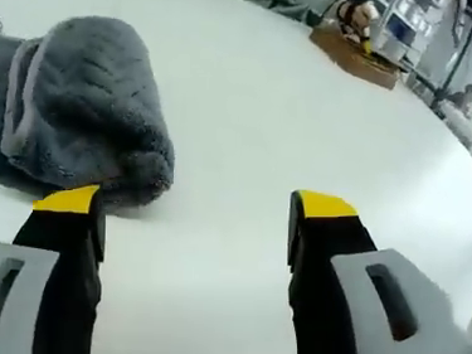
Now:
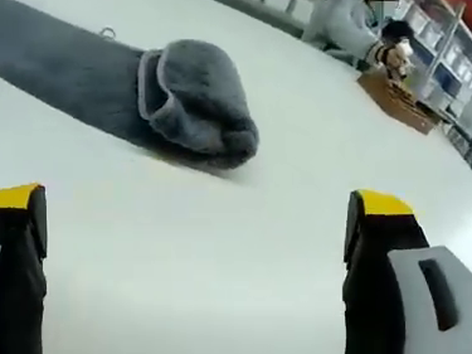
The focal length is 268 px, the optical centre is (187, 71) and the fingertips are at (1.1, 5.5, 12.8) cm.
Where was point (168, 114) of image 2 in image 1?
[26, 141]
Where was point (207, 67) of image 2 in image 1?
[95, 54]
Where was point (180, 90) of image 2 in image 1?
[55, 94]
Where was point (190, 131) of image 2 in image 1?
[61, 162]
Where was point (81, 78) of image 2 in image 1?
out of view
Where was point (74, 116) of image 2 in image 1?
out of view
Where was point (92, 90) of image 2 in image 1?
out of view
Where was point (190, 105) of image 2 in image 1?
[68, 116]
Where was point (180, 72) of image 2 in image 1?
[59, 67]
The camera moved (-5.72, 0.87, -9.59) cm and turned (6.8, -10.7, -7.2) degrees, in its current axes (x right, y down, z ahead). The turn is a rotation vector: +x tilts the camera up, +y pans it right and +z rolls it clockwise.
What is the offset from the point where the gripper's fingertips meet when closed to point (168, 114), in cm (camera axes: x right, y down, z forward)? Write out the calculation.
In image 1: (26, 141)
Lens distortion: too large to triangulate
Depth ≈ 23.3 cm
Right of the camera = (x - centre x) × depth / focal length = (168 - 187) × 23.3 / 268 = -1.7 cm
Down from the camera = (y - centre y) × depth / focal length = (114 - 71) × 23.3 / 268 = 3.7 cm
From the fingertips = (right, down, depth) - fingertips = (-1.7, 3.7, 23.3) - (1.1, 5.5, 12.8) = (-2.8, -1.8, 10.5) cm
Would closing now pinch that exact spot? no
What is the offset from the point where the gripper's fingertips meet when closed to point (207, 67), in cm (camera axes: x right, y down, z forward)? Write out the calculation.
In image 1: (95, 54)
Lens distortion: small
Without the rotation = (95, 54) rotated by (-6.8, 10.7, 7.2) degrees = (149, 78)
Shift in x = 149 - 207 = -58 px
Pixels from centre = 149 - 187 = -38 px
Depth = (focal length × move right - pixels from centre × move ahead) / shift = (268 × (-5.72) - (-38) × (-9.59)) / (-58) = (-1532.96 - 364.42) / (-58) = -1897.38 / (-58) = 32.7 cm
Right of the camera = (x - centre x) × depth / focal length = (207 - 187) × 32.7 / 268 = 2.4 cm
Down from the camera = (y - centre y) × depth / focal length = (67 - 71) × 32.7 / 268 = -0.5 cm
From the fingertips = (right, down, depth) - fingertips = (2.4, -0.5, 32.7) - (1.1, 5.5, 12.8) = (1.3, -6.0, 19.9) cm
Would closing now pinch that exact spot? no
